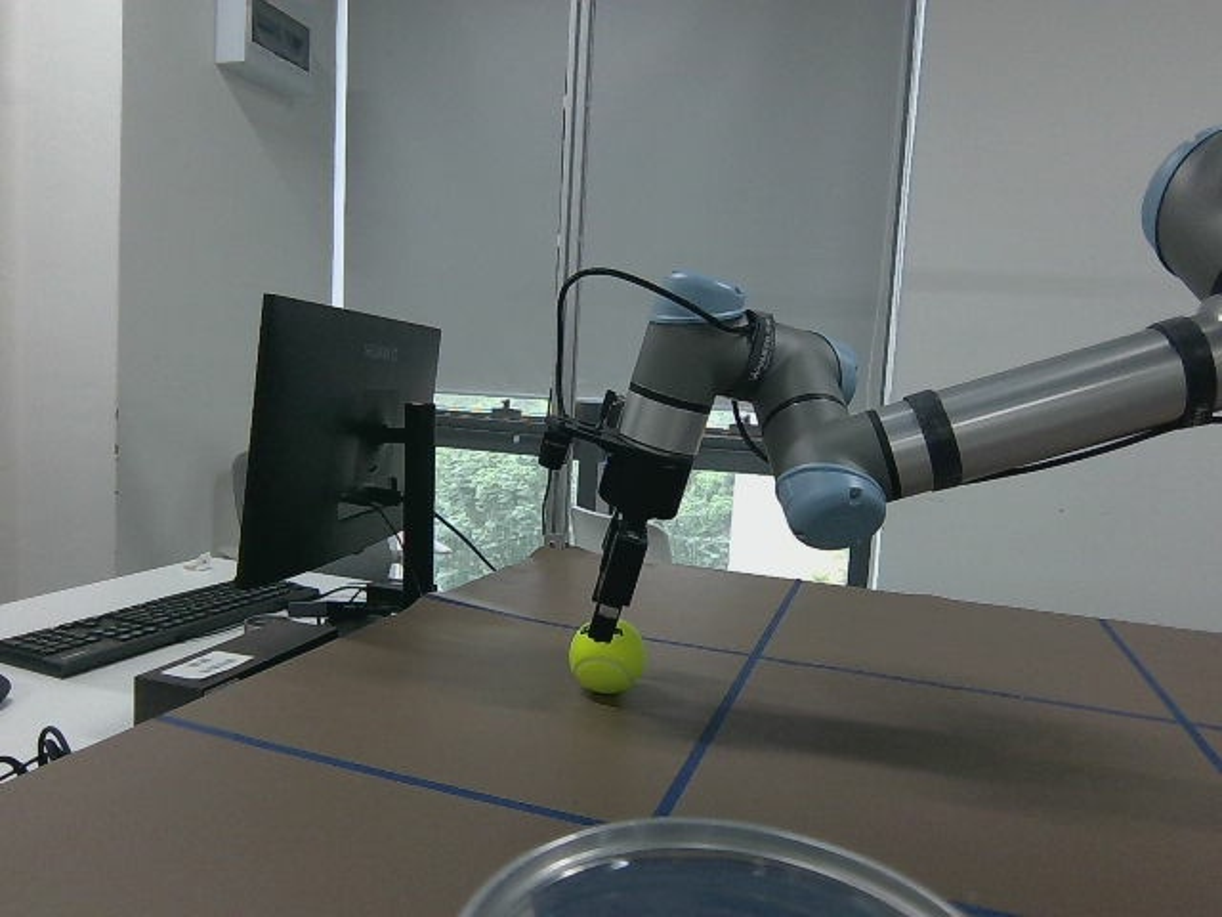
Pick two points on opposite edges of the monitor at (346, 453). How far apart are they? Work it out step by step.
Actual span ≈ 31.4 cm
Opposite edges: (335, 561), (361, 313)
Span in the image = sqrt((361 - 335)^2 + (561 - 313)^2) = 249 px
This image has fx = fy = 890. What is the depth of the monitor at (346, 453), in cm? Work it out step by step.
Distance = focal length * actual span / span in the image = 890 * 31.4 / 249 = 112.2 cm
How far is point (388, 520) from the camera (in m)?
1.25
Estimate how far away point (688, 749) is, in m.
0.69
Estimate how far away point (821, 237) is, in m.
2.43
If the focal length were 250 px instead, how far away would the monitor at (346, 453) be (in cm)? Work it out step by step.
Distance = focal length * actual span / span in the image = 250 * 31.4 / 249 = 31.5 cm
